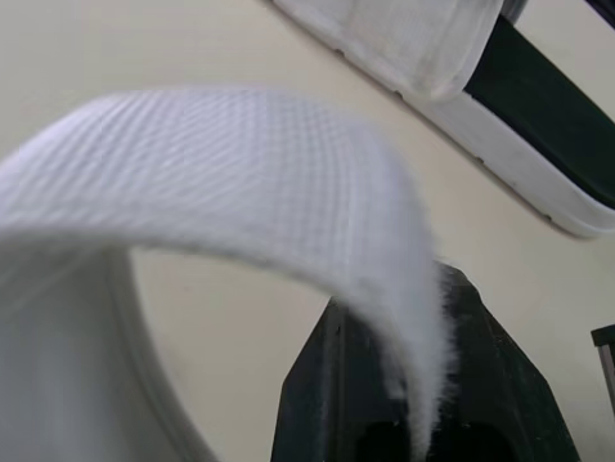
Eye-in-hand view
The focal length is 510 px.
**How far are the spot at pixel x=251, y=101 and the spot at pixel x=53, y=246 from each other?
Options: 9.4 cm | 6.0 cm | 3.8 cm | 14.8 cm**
3.8 cm

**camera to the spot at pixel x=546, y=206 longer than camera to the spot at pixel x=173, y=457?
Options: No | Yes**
Yes

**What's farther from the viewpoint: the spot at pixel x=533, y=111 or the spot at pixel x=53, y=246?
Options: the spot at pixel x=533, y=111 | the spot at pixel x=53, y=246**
the spot at pixel x=533, y=111

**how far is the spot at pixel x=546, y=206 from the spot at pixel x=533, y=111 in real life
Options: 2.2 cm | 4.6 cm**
4.6 cm

